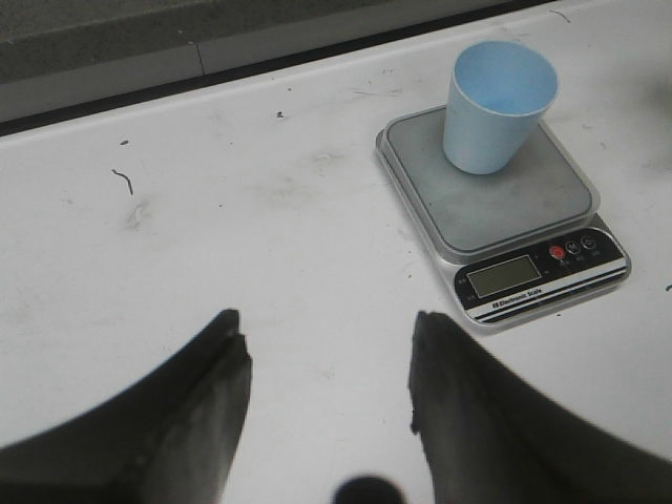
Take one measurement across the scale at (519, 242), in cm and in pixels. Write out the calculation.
True size ≈ 14.6 cm
Opposite edges: (425, 244), (575, 166)
Apparent size = sqrt((575 - 425)^2 + (244 - 166)^2) = 169 px
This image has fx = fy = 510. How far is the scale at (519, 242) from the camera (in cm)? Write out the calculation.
Distance from the camera = focal length * true size / apparent size = 510 * 14.6 / 169 = 44.1 cm
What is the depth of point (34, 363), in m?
0.371
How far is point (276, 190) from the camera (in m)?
0.457
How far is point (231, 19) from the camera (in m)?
0.464
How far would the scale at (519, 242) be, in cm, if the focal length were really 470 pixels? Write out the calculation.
Distance from the camera = focal length * true size / apparent size = 470 * 14.6 / 169 = 40.6 cm
